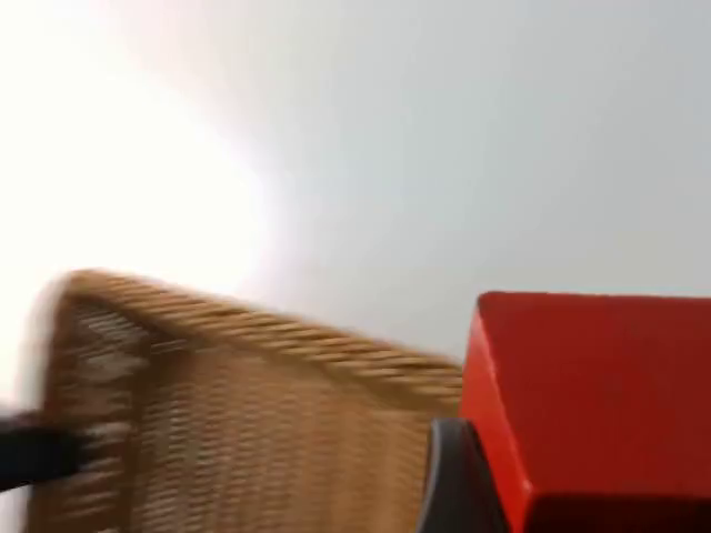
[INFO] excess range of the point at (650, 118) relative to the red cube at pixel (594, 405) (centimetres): 30.1
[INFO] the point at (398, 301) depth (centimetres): 44.8
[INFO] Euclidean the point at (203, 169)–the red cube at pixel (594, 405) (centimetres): 47.7
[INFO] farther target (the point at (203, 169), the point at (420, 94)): point at (203, 169)
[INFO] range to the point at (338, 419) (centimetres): 42.4
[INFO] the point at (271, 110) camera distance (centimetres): 51.3
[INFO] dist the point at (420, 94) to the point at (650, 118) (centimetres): 14.7
